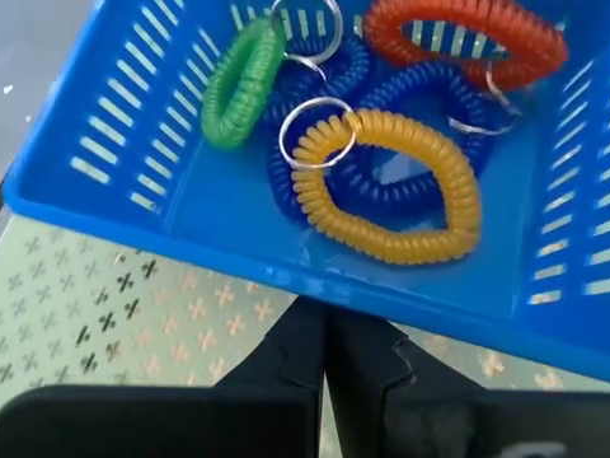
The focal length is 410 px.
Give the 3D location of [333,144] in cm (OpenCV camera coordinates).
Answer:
(0.8, -2.5, 12.2)

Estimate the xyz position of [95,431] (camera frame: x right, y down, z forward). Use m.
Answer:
(-0.018, 0.018, 0.035)

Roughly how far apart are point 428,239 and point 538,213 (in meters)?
0.036

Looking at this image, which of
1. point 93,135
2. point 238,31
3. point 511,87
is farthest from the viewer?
point 238,31

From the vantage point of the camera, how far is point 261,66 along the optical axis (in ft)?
0.458

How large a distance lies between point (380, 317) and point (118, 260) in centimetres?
10.9

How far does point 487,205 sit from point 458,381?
0.087 m

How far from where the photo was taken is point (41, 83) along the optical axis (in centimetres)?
151.9

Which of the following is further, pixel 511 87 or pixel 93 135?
pixel 511 87

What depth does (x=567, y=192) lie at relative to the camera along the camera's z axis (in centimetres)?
12.1

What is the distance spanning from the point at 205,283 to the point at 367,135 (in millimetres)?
73

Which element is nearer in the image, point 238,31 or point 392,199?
point 392,199

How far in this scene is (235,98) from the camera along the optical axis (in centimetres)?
14.2

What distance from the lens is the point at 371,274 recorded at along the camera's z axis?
0.436 ft

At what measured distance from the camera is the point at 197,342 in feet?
0.448

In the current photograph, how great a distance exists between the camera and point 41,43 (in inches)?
62.55

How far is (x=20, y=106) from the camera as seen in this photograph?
1498 mm

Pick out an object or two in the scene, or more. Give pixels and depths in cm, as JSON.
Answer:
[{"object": "blue tray", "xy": [115, 191], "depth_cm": 12.9}]
